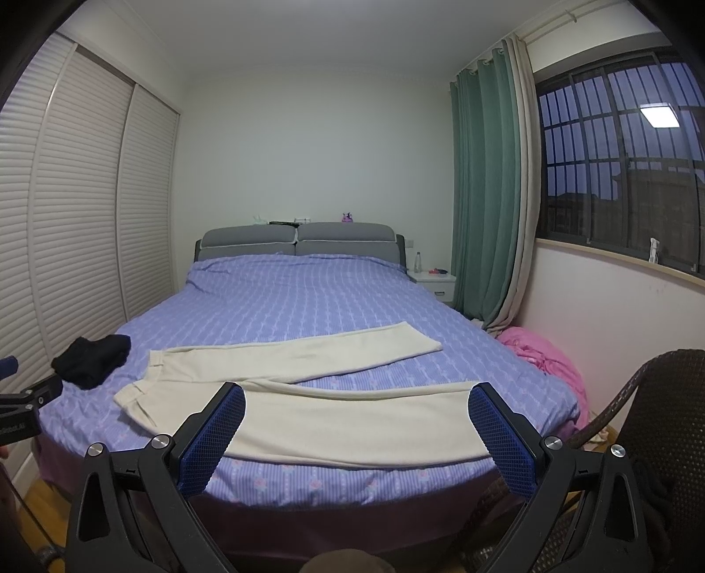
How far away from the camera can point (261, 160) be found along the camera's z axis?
90.06 inches

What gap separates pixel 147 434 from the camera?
42.5 centimetres

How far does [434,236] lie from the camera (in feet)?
8.88

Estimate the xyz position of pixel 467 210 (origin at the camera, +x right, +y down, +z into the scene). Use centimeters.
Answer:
(104.8, -86.2, 230.4)

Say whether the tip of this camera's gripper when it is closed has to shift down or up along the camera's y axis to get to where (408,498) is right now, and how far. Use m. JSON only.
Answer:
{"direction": "down", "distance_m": 0.337}

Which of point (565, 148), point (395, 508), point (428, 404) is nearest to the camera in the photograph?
point (395, 508)

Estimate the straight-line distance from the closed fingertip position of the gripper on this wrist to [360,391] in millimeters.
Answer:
550

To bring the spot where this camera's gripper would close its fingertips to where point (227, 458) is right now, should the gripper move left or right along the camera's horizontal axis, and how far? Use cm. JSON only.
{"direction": "left", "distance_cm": 26.0}

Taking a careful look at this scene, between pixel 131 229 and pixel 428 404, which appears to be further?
pixel 131 229

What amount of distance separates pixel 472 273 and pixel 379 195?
117.1 cm

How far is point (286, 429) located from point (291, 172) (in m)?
2.44

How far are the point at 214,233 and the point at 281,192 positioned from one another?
0.75 metres

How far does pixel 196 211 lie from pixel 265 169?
824 mm

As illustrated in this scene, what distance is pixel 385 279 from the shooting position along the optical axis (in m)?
1.94

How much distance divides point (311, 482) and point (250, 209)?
2.52m

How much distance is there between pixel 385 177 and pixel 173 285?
2.48m

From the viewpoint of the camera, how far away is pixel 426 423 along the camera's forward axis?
1.829 feet

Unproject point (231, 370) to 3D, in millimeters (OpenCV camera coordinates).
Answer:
(-354, 192, 700)

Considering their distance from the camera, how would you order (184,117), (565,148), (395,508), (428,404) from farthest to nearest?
(184,117) > (565,148) > (428,404) > (395,508)

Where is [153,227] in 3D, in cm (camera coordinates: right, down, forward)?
(-189.0, -70.4, 194.8)

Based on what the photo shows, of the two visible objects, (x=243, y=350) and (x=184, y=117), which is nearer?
(x=243, y=350)

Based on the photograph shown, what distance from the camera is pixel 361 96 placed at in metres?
2.22

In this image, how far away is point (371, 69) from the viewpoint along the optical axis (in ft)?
6.96

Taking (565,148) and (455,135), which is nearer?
(565,148)

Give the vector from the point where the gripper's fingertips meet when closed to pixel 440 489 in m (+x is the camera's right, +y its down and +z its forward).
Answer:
(0.164, 0.329, 0.293)

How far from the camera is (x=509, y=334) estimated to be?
1650 millimetres

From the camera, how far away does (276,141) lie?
2.26 metres
